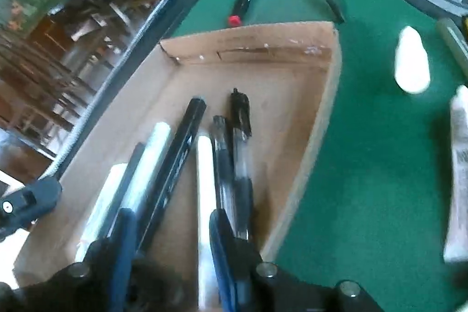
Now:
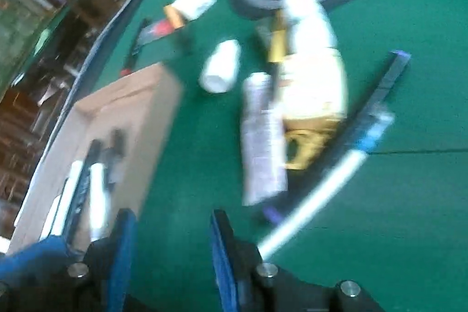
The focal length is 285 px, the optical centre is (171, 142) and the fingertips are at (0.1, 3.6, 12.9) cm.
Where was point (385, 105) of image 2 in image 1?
out of view
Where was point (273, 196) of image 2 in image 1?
out of view
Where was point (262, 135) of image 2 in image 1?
out of view
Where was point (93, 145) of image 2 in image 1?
[192, 105]
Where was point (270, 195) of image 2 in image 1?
out of view
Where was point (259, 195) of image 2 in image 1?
out of view
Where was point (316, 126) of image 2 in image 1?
out of view
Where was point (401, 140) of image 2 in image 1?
out of view
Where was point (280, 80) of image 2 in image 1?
out of view
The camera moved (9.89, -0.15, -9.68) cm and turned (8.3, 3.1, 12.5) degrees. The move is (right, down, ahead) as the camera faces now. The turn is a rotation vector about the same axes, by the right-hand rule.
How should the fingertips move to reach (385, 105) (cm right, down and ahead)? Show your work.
Match in image 1: out of view, so can't triangulate
Depth ≈ 14.5 cm
Right of the camera ≈ 13.9 cm
Down from the camera ≈ -2.4 cm
Offset = (right, down, depth) − fingertips = (13.9, -2.4, 14.5) − (0.1, 3.6, 12.9) = (13.8, -6.0, 1.6) cm
Between the fingers? no
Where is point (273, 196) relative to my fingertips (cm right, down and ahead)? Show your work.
Match in image 1: out of view, so can't triangulate
Depth ≈ 16.6 cm
Right of the camera ≈ 6.3 cm
Down from the camera ≈ 3.4 cm
Offset = (right, down, depth) − fingertips = (6.3, 3.4, 16.6) − (0.1, 3.6, 12.9) = (6.2, -0.2, 3.7) cm
Between the fingers? no
